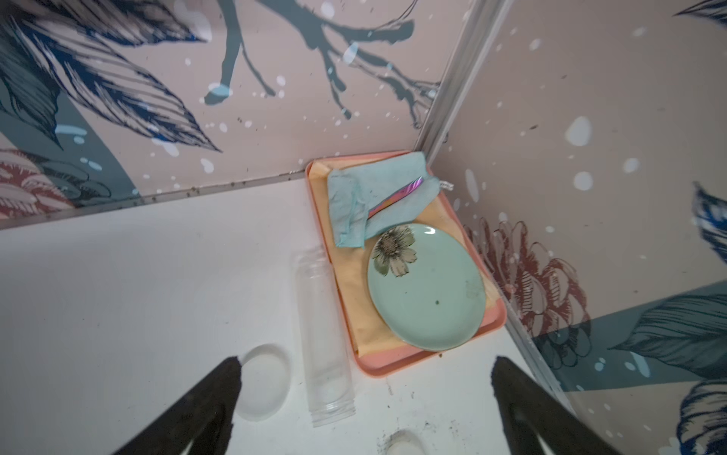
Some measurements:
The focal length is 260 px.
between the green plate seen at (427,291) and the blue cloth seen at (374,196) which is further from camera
The blue cloth is further.
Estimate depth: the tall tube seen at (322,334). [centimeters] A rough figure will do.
The depth is 36 centimeters.
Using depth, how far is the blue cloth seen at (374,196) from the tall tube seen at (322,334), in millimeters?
approx 250 millimeters
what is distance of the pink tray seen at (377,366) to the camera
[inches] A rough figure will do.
I'd estimate 14 inches.
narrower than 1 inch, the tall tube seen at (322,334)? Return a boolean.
False
